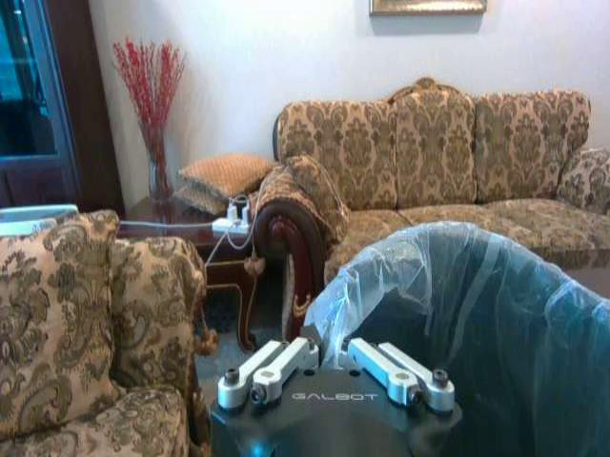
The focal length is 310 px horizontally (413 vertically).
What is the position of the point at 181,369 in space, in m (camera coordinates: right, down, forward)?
(-0.349, 0.286, 0.831)

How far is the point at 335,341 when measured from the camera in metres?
0.17

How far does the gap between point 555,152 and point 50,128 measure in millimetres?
2969

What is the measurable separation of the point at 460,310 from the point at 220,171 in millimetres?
1590

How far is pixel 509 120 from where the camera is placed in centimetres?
190.5

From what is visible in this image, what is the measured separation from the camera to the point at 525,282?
9.44 inches

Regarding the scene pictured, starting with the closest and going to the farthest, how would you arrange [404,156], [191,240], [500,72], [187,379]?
[187,379], [191,240], [404,156], [500,72]

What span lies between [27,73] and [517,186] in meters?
2.84

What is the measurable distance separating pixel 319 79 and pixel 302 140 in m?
0.43

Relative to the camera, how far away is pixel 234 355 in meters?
1.52

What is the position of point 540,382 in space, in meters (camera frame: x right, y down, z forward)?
(0.178, 0.088, 0.235)

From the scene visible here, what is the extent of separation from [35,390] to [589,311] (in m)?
0.96

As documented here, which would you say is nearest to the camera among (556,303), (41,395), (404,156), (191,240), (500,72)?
(556,303)

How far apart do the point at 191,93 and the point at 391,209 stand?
141.0 cm

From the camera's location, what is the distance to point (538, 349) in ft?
0.77

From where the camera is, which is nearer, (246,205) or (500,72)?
(246,205)

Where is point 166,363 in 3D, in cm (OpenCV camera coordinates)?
(-38.6, 26.9, 82.0)

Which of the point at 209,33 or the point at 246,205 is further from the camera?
the point at 209,33

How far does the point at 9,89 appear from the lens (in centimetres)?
162.4

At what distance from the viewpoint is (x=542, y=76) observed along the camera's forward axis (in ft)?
7.07

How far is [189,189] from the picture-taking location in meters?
1.76

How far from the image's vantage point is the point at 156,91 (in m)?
1.89

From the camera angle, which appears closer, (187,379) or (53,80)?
(187,379)
